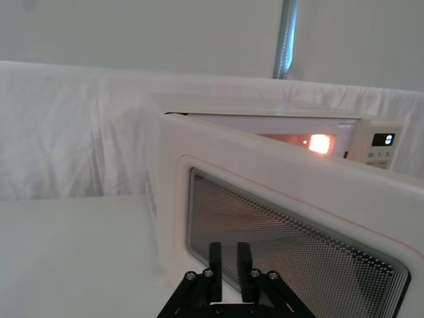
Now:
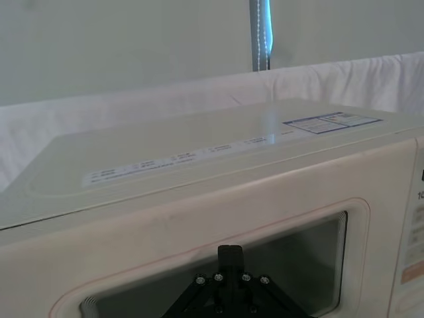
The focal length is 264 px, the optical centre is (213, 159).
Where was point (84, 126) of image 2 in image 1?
[157, 92]
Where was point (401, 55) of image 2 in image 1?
[383, 89]
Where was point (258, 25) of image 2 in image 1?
[283, 47]
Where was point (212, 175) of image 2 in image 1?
[268, 114]
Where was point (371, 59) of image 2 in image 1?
[361, 87]
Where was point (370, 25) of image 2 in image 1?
[366, 63]
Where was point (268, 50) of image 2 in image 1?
[287, 67]
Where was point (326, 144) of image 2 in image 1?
[324, 116]
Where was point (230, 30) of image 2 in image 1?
[261, 46]
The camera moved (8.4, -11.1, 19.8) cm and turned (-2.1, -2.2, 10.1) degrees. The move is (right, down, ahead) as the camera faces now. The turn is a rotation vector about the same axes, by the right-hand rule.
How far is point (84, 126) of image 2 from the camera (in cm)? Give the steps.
In image 1: (157, 92)
Lens distortion: small
Corrected for the turn = (157, 92) rotated by (2.1, 2.2, -10.1) degrees = (155, 92)
Parallax in x = 155 - 84 = 71 px
Pixels from centre = 155 - 213 = -58 px
Depth = (focal length * move right - pixels from centre * move ahead) / parallax = (264 * 8.4 - (-58) * 19.8) / 71 = (2217.6 - (-1148.4)) / 71 = 3366 / 71 = 47.4 cm
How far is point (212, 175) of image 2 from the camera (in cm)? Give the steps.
In image 1: (268, 114)
Lens distortion: small
Corrected for the turn = (268, 114) rotated by (2.1, 2.2, -10.1) degrees = (269, 94)
Parallax in y = 94 - 175 = -81 px
Pixels from centre = 94 - 159 = -65 px
Depth = (focal length * move down - pixels from centre * move ahead) / parallax = (264 * (-11.1) - (-65) * 19.8) / (-81) = (-2930.4 - (-1287)) / (-81) = -1643.4 / (-81) = 20.3 cm
